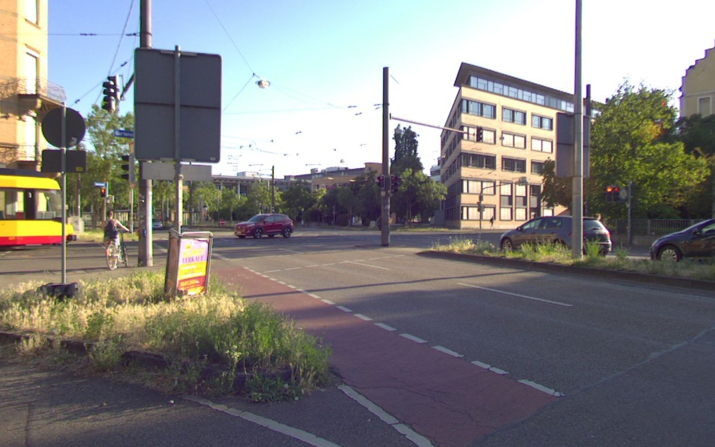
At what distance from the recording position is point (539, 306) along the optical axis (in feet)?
26.4

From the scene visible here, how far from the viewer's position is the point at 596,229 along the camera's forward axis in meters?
16.7

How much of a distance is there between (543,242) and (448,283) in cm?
830

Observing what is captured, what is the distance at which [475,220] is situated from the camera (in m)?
72.3

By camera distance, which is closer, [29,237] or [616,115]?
[29,237]

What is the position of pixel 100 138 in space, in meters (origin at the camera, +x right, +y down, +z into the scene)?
(-21.10, -6.77, 42.46)

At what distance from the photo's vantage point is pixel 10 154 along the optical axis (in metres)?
27.6

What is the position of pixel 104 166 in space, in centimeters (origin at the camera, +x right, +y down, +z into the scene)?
(-2068, -449, 4229)

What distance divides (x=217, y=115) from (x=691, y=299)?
7924 mm

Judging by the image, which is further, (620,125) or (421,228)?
(421,228)

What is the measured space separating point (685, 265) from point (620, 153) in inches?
891

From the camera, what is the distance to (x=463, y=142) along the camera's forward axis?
7042cm

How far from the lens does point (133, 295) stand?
8.14 m

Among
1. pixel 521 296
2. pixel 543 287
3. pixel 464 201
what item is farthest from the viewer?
pixel 464 201

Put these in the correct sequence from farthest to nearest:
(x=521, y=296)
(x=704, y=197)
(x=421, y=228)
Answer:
1. (x=421, y=228)
2. (x=704, y=197)
3. (x=521, y=296)

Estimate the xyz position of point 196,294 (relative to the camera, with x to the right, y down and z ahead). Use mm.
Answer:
(-2370, 1020, 7668)

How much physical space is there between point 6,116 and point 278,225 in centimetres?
1689

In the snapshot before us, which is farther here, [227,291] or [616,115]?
[616,115]

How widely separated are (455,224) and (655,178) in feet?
150

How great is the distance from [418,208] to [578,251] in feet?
208

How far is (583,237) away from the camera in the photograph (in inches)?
534

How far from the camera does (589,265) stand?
12.1 metres

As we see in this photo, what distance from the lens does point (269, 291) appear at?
10.1 metres
